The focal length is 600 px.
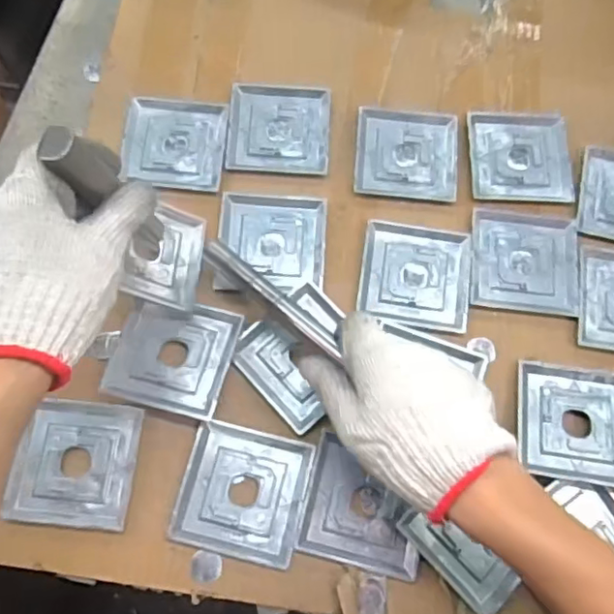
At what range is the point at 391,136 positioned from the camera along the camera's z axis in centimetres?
54.7

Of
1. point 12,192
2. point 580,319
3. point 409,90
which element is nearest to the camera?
point 12,192

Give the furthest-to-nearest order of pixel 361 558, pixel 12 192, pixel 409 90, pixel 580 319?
pixel 409 90
pixel 580 319
pixel 361 558
pixel 12 192

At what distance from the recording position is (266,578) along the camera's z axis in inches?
16.70

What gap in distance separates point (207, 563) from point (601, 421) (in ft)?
1.026

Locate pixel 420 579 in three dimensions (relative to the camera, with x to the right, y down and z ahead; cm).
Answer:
(8.2, 19.6, 42.6)

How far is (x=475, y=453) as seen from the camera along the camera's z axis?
0.331 metres

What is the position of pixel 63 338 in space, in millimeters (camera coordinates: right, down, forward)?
(-133, 17, 324)

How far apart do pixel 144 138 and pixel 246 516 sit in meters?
0.336

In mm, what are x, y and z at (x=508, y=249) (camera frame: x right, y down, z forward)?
(171, -49, 510)

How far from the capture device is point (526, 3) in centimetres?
61.1

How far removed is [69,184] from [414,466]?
10.24 inches

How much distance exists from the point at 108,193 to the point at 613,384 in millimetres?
397

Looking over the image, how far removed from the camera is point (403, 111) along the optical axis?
0.557 m

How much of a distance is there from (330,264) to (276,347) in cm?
8.4

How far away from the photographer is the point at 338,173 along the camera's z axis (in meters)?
0.528

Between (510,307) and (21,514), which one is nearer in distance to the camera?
(21,514)

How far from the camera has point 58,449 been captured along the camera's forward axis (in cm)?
44.5

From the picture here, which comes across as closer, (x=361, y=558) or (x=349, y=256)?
(x=361, y=558)

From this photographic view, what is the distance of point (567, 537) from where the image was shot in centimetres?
31.3

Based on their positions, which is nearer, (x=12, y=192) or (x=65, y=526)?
(x=12, y=192)

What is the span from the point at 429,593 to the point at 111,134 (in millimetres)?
456

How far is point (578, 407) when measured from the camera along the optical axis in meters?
0.462
